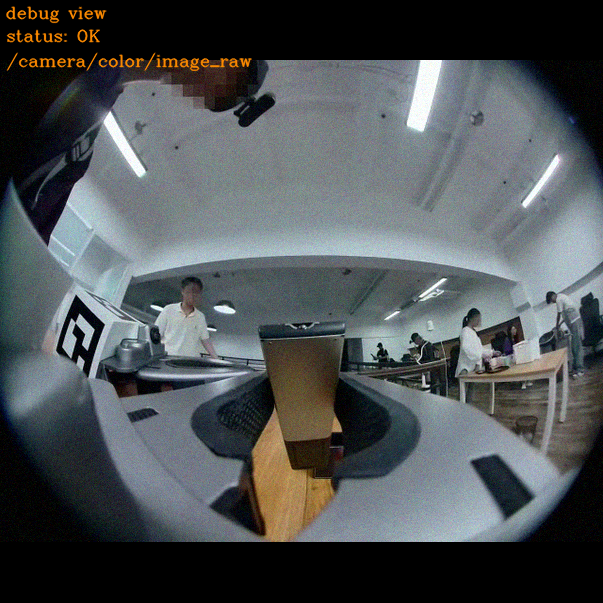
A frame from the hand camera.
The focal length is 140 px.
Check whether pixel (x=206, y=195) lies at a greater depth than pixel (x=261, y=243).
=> Yes.
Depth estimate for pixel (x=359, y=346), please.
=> 6.79 metres.
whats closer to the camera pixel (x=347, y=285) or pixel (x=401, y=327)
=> Pixel (x=347, y=285).
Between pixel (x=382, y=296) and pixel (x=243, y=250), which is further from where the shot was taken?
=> Pixel (x=382, y=296).
